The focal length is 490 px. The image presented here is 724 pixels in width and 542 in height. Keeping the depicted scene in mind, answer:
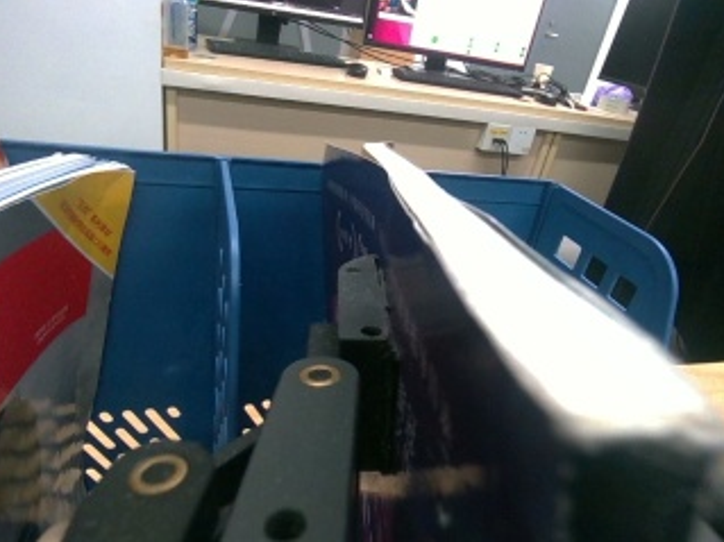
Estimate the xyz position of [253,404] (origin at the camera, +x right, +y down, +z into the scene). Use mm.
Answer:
(-59, 73, 265)

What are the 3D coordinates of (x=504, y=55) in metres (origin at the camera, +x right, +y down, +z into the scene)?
(0.520, -0.787, 1.804)

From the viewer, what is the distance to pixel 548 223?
0.835 ft

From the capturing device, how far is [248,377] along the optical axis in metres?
0.255

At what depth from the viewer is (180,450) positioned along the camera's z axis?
62 mm

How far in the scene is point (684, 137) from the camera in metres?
1.351

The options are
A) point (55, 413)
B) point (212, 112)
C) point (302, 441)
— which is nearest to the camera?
point (302, 441)

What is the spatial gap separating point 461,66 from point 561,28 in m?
2.416

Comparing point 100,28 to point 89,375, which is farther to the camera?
point 100,28

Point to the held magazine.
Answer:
[500,373]

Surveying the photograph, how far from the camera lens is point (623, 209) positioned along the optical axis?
1.486 m

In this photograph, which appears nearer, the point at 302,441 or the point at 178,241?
the point at 302,441

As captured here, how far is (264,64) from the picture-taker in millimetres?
1416

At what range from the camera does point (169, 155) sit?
19.0 centimetres

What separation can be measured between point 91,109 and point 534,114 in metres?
1.260

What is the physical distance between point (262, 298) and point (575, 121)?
1.614 meters

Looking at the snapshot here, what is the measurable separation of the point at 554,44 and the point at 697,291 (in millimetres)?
2854

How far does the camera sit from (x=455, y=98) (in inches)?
58.44
